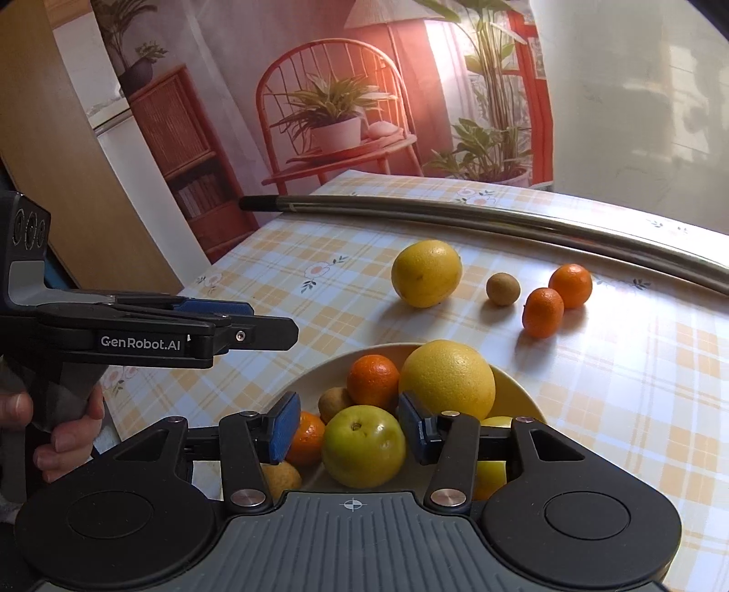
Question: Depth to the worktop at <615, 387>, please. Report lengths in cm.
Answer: About 17.8 centimeters

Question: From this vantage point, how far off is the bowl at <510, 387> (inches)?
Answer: About 7.2 inches

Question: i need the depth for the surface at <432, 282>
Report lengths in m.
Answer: About 0.260 meters

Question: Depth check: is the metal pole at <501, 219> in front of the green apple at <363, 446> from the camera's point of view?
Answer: No

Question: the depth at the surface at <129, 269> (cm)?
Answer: About 100.7 centimeters

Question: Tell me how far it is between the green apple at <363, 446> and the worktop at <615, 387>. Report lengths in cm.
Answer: About 17.9 centimeters

